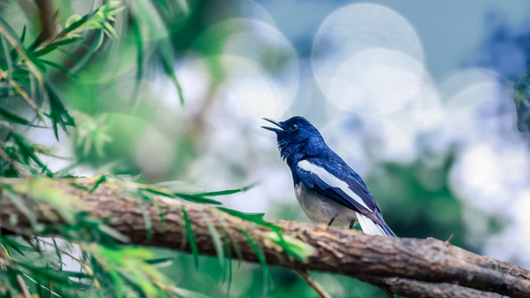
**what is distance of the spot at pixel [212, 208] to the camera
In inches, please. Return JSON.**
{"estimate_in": 22.6}

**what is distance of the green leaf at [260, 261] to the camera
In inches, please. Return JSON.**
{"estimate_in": 22.6}

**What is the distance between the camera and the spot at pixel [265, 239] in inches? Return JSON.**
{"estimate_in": 22.9}

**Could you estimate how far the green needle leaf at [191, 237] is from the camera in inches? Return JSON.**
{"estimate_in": 22.3}

